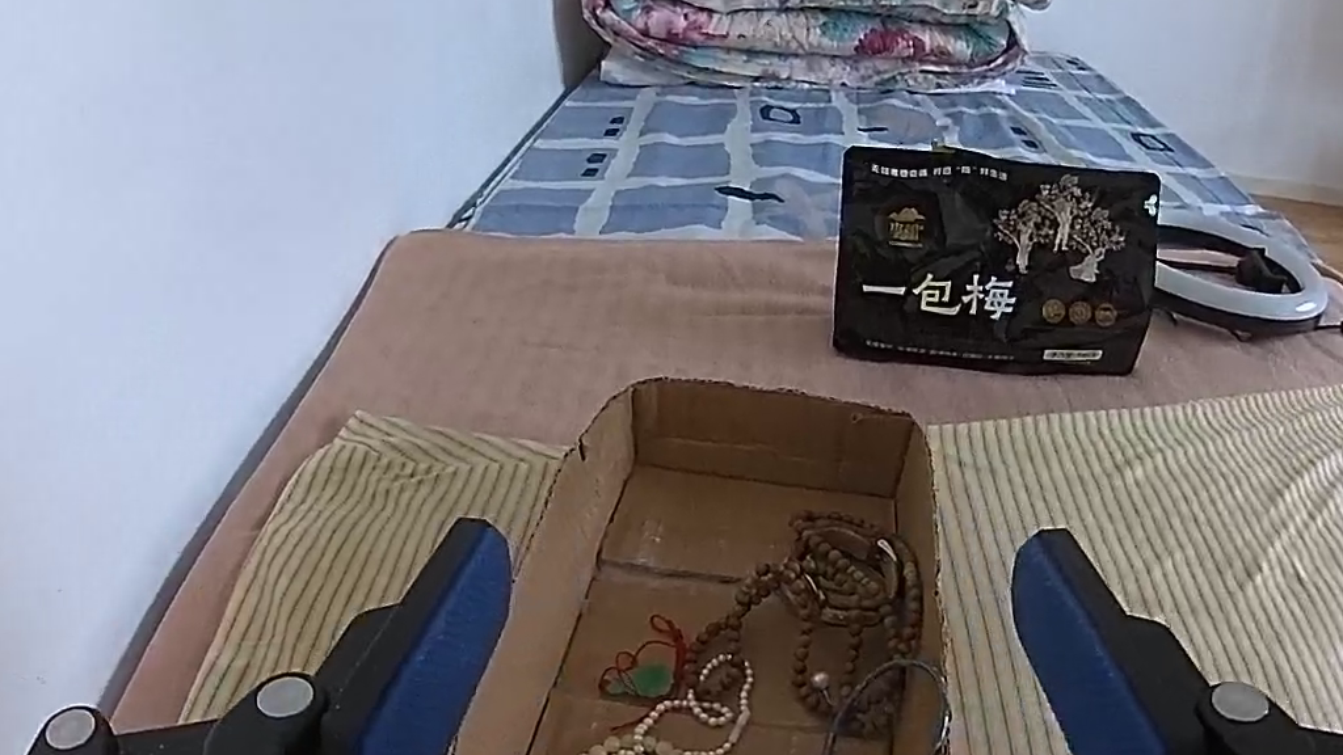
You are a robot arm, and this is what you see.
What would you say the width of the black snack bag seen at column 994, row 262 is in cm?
15.1 cm, roughly.
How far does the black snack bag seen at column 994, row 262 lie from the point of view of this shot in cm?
Approximately 55.5 cm.
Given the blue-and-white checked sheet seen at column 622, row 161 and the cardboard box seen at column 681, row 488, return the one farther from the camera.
The more distant is the blue-and-white checked sheet.
